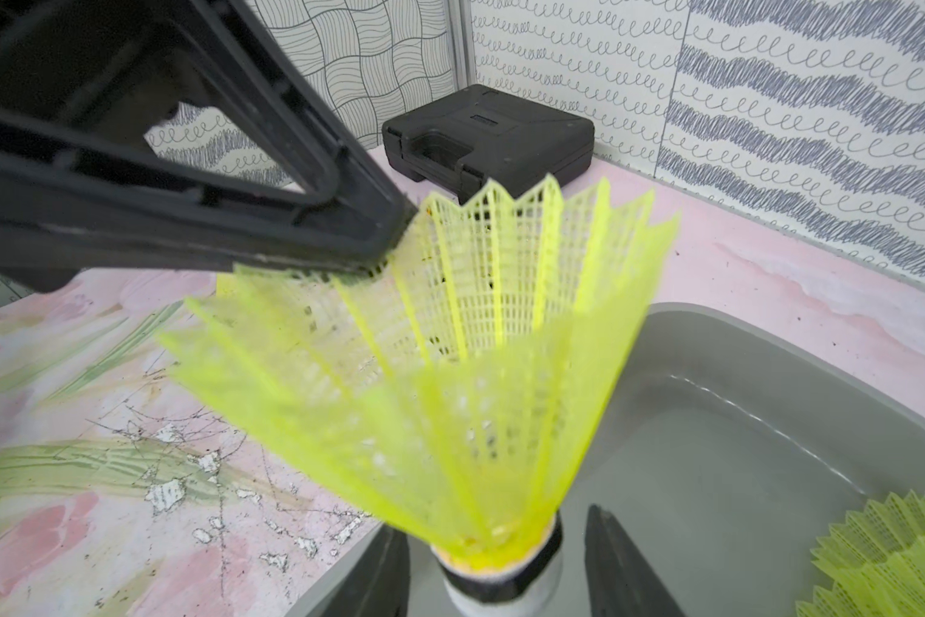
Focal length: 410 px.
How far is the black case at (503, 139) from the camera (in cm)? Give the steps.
Actual span: about 27.5 cm
Edges: (386, 151), (594, 131)
Span in the image = sqrt((594 - 386)^2 + (151 - 131)^2) = 209 px
Depth = focal length * actual span / span in the image = 410 * 27.5 / 209 = 53.9 cm
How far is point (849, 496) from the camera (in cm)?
25.5
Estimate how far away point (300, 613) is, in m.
0.18
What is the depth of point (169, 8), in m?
0.08
